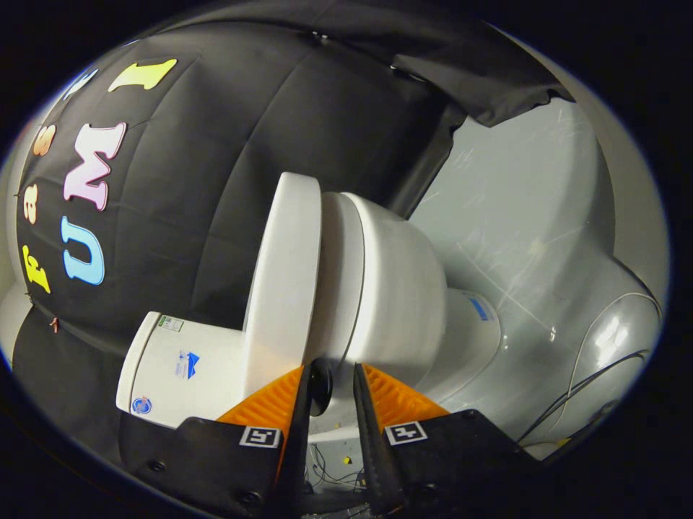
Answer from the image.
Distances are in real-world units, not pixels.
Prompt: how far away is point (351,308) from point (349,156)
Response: Roughly 0.607 m

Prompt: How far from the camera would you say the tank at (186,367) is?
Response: Roughly 0.316 m

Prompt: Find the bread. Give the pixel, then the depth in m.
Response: Bread not visible

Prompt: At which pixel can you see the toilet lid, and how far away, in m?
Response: (283,282), 0.134 m

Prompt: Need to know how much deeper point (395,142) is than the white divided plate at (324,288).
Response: Not in the image

